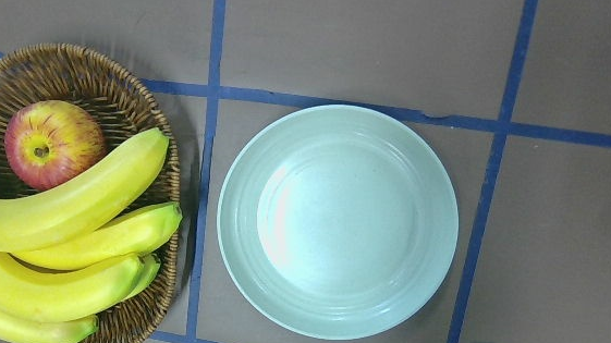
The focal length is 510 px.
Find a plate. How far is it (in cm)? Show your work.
Position in the image: (339, 217)
Edges: (217, 222), (457, 222)
Apparent span = 457 - 217 = 240 px
Actual span ≈ 19.7 cm
Depth = focal length * actual span / apparent span = 510 * 19.7 / 240 = 41.9 cm
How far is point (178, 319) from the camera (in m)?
0.49
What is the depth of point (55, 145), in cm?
38.9
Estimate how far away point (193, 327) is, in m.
0.49
